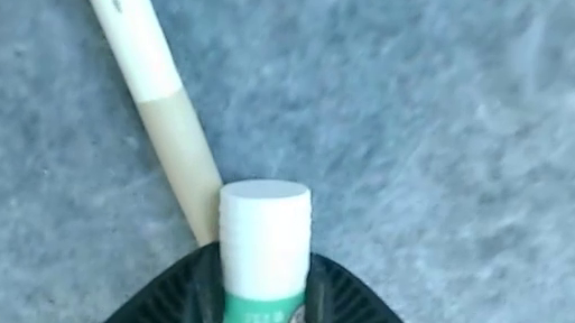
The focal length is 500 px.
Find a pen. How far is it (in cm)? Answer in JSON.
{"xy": [128, 26], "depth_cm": 11.5}
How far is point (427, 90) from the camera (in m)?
0.129
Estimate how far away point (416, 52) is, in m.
0.125
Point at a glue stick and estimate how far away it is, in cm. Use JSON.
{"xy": [263, 294], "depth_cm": 11.7}
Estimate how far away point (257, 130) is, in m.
0.135
